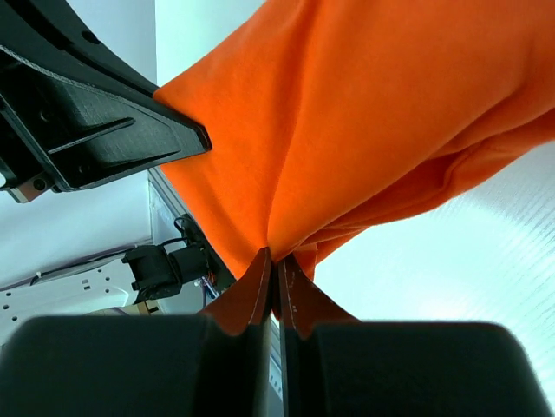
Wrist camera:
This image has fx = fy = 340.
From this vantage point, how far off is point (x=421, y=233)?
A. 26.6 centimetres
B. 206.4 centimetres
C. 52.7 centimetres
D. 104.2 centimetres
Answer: A
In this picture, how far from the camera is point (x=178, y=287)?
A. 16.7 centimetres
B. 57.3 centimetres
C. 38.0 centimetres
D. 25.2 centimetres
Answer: B
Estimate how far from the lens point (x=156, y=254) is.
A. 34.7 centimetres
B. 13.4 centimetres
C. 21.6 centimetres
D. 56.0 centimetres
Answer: D
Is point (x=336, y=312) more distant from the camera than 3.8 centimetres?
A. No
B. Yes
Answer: B
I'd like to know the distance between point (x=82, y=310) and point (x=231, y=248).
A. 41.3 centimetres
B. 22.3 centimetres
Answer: A
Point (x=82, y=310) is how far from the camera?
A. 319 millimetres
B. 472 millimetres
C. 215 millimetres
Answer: B
